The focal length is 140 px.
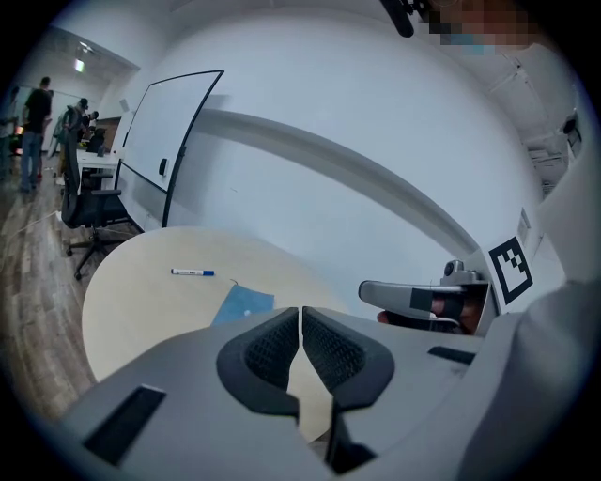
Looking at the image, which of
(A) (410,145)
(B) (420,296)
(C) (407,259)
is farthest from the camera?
(C) (407,259)

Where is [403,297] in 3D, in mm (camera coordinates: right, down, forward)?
(101, 57, 116)

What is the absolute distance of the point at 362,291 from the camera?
5.73 inches

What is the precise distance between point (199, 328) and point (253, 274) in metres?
0.335

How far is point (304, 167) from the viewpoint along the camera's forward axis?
3.030 ft

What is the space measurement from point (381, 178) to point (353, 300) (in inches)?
37.66

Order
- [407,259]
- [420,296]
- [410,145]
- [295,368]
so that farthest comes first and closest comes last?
[407,259] > [410,145] > [295,368] > [420,296]

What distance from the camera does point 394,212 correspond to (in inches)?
35.57

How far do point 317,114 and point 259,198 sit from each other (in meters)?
0.695

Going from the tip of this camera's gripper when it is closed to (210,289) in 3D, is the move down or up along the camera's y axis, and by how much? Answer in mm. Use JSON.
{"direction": "down", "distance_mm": 119}

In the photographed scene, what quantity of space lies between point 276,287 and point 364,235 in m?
0.714

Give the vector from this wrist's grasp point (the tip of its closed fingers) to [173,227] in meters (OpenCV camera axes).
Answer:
(-0.691, -0.116, 0.501)

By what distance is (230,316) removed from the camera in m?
0.364

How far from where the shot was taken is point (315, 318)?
9.2 centimetres

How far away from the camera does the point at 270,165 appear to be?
3.105 ft

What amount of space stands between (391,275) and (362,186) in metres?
0.721

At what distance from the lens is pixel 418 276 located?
966 mm

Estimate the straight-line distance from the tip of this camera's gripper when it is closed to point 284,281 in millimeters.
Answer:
595

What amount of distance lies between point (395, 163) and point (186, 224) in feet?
5.718

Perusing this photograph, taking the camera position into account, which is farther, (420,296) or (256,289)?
(256,289)

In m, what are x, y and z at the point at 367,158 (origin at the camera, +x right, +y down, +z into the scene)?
(0.399, -0.484, 0.729)

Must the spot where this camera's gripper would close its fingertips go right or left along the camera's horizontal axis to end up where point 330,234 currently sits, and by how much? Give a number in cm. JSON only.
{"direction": "right", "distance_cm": 20.3}

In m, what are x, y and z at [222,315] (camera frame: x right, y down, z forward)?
(-0.229, 0.222, 0.356)

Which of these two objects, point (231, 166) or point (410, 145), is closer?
point (410, 145)

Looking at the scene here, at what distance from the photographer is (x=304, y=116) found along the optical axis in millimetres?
718

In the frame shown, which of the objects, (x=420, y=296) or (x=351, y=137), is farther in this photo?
(x=351, y=137)

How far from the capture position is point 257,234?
1.056 metres
